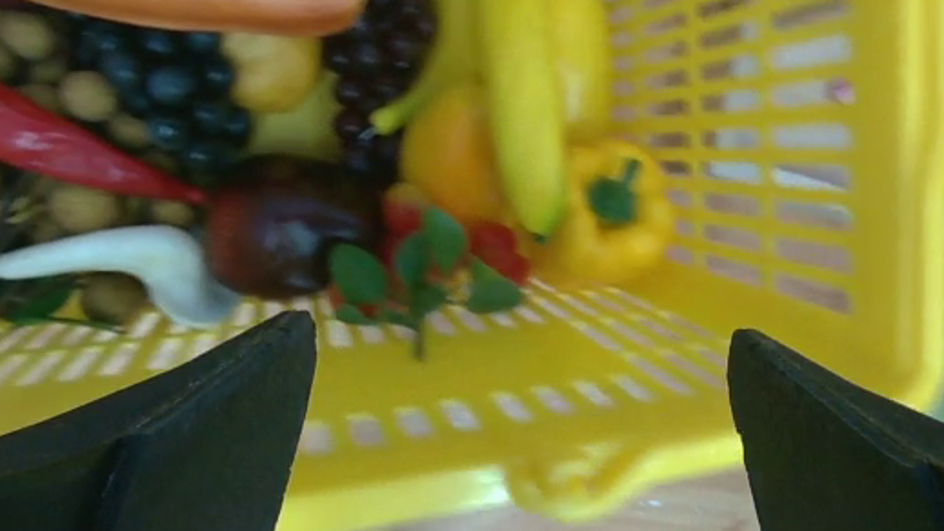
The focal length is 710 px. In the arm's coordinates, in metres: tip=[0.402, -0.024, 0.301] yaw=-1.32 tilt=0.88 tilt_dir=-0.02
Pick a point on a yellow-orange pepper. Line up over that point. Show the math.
Yellow-orange pepper: pixel (610, 213)
Spot straight below the gripper: (399, 269)
Offset right in the image ≈ 0.103 m
Offset up in the image ≈ 0.027 m
Image right, in the arm's axes = (cos(yaw), sin(yaw)) = (cos(-1.32), sin(-1.32)) = (0.248, -0.969)
Image up, in the arm's axes = (-sin(yaw), cos(yaw)) = (0.969, 0.248)
Move = offset right * image right + offset up * image up = 0.103 * (0.248, -0.969) + 0.027 * (0.969, 0.248) = (0.052, -0.093) m
Goal = tip + move = (0.402, -0.024) + (0.052, -0.093) = (0.454, -0.117) m
Distance to move = sqrt(0.052^2 + (-0.093)^2) = 0.107 m
Lined up before moving (within 0.02 m)? 0.107 >= 0.02, so no
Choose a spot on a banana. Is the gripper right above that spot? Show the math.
Banana: pixel (515, 75)
Spot straight below the gripper: (399, 269)
Offset right in the image ≈ 0.051 m
Offset up in the image ≈ 0.089 m
Image right, in the arm's axes = (cos(yaw), sin(yaw)) = (cos(-1.32), sin(-1.32)) = (0.248, -0.969)
Image up, in the arm's axes = (-sin(yaw), cos(yaw)) = (0.969, 0.248)
Move = offset right * image right + offset up * image up = 0.051 * (0.248, -0.969) + 0.089 * (0.969, 0.248) = (0.099, -0.027) m
Goal = tip + move = (0.402, -0.024) + (0.099, -0.027) = (0.501, -0.051) m
Distance to move = sqrt(0.099^2 + (-0.027)^2) = 0.103 m
Lined up (within 0.02 m)? 0.103 >= 0.02, so no
